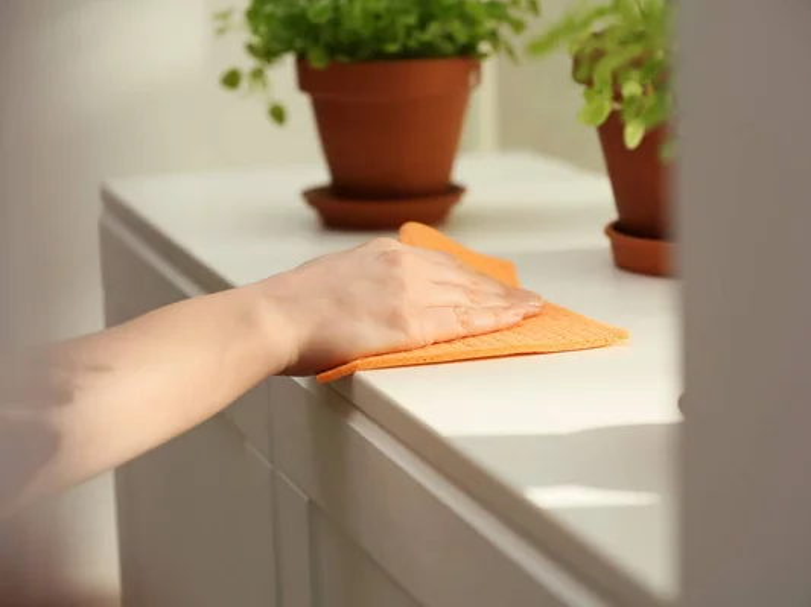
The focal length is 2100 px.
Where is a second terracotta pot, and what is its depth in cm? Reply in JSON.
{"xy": [390, 123], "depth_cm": 173.5}
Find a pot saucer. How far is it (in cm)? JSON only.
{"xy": [381, 210], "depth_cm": 173.0}
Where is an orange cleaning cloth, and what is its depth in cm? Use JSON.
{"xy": [490, 344], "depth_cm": 136.1}
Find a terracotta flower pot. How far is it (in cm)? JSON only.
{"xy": [636, 195], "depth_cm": 156.6}
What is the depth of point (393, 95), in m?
1.719
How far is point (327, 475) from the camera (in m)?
1.344
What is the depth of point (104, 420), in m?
1.239
